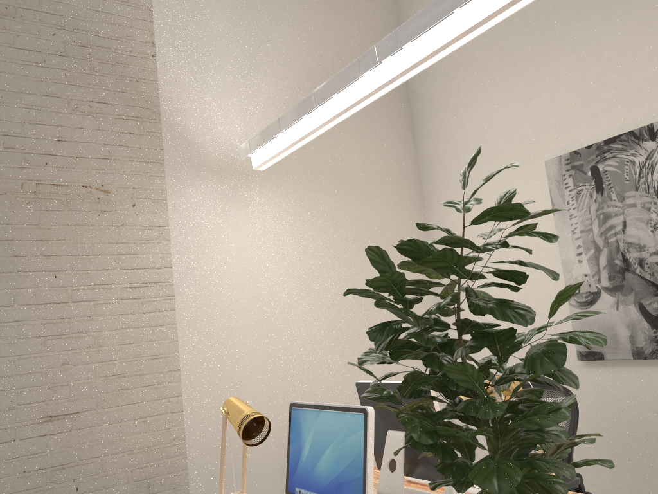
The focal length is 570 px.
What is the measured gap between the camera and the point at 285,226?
3.57 metres

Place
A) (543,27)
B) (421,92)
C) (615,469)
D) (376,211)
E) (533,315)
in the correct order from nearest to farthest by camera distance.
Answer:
(533,315), (615,469), (543,27), (376,211), (421,92)

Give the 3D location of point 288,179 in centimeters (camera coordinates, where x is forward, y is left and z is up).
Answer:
(365, 26, 49)

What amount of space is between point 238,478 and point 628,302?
2.29 metres

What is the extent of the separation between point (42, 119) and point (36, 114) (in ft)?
0.12

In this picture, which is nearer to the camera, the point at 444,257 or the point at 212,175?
the point at 444,257

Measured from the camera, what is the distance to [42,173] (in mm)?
2821

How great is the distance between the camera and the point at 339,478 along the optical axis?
181cm

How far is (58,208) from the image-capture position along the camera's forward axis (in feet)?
9.30

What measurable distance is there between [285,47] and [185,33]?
703 millimetres

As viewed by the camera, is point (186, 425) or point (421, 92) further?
point (421, 92)

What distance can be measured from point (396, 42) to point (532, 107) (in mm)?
1779

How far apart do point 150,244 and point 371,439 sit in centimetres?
183

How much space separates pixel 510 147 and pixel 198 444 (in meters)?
2.59

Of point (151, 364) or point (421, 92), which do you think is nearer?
point (151, 364)

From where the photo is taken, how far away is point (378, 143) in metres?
4.14

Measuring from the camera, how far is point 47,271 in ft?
9.05

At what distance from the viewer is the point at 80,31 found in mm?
3051

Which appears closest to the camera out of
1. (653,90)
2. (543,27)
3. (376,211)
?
(653,90)

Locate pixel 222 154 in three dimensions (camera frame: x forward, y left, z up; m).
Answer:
(3.41, 0.64, 0.61)

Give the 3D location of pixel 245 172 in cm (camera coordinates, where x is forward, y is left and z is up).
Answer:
(348, 51, 51)

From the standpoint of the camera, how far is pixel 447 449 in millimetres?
1024

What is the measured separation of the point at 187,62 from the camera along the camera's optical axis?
338 centimetres
